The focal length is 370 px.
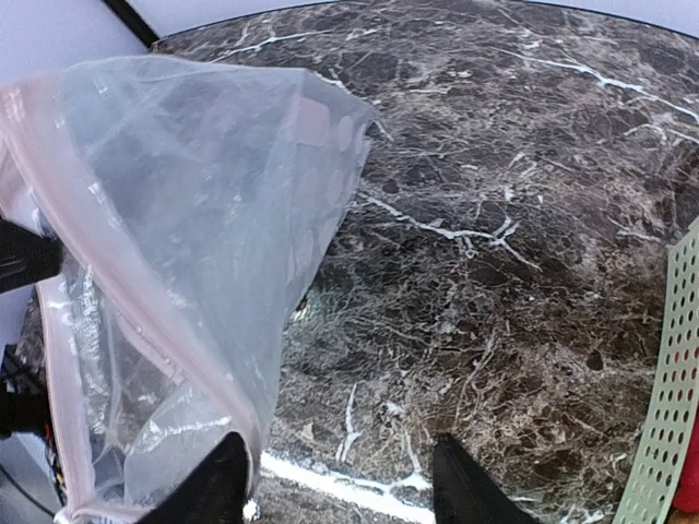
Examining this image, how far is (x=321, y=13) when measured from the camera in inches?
19.44

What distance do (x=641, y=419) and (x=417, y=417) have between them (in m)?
0.20

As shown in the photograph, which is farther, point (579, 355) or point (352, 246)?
point (352, 246)

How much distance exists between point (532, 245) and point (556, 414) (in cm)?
14.6

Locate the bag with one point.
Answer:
(186,186)

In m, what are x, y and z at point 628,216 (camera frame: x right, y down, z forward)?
(0.270, -0.043, 0.275)

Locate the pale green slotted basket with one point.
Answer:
[666, 415]

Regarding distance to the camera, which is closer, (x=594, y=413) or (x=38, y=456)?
(x=594, y=413)

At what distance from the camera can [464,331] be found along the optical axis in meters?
0.30

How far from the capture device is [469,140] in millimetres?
350

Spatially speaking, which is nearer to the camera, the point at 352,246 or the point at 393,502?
the point at 393,502

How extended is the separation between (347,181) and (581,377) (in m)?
0.28

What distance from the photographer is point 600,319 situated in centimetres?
26.0

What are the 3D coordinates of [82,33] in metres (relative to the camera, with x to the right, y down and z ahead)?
(-0.523, -0.467, 0.536)

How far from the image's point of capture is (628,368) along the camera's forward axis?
239 millimetres

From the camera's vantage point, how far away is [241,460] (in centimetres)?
8.6

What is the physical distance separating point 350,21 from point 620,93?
377mm

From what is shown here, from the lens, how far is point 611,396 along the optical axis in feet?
0.78

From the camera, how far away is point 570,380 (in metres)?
0.25
